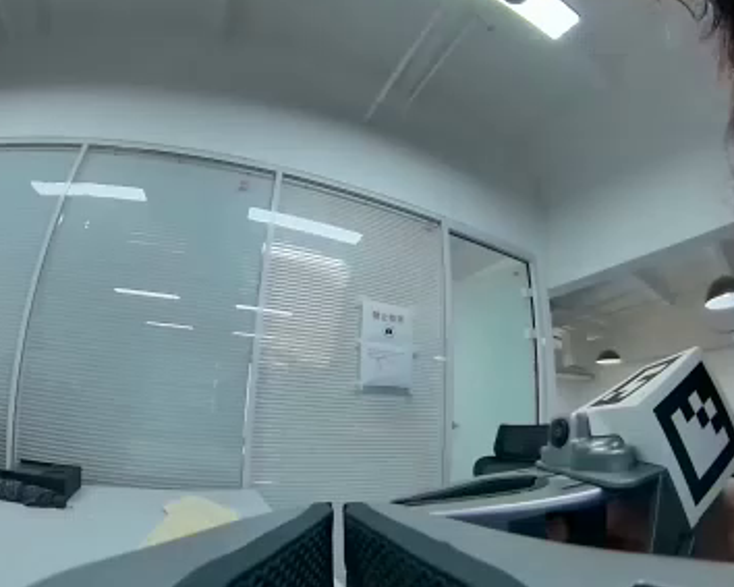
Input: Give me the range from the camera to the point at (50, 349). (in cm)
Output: 92.4
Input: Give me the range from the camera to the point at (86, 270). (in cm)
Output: 109.0
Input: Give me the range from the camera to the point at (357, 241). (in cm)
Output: 172.5
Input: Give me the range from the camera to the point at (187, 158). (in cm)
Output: 146.6
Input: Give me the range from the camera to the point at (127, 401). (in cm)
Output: 100.8
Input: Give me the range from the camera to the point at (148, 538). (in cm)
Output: 50.6
